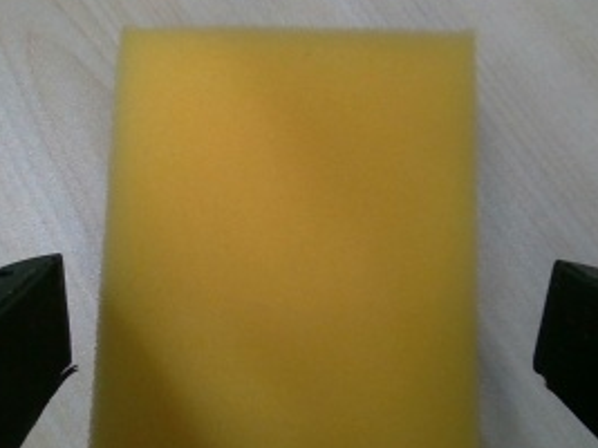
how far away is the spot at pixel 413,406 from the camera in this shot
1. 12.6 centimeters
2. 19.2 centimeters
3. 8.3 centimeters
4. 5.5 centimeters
3
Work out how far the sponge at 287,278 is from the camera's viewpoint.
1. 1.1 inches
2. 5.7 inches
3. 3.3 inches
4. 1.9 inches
3
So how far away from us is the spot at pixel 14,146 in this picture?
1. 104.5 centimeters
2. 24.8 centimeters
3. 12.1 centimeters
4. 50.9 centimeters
3
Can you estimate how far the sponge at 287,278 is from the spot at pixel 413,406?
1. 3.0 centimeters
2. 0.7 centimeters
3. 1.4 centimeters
1
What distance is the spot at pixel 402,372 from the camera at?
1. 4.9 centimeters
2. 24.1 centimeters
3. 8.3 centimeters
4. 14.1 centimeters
3
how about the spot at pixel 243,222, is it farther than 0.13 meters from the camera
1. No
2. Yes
1
